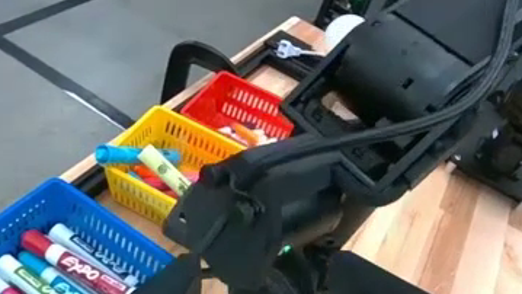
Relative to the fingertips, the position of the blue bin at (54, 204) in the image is higher.
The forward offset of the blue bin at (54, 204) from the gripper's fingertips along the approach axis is 290 mm.
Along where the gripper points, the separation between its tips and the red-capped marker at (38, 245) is 257 mm.
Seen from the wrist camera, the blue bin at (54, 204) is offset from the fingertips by 163 mm left.
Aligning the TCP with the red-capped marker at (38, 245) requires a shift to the left.
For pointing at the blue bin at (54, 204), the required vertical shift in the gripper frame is down.
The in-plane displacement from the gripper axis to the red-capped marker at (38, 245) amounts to 168 mm left and 119 mm down.
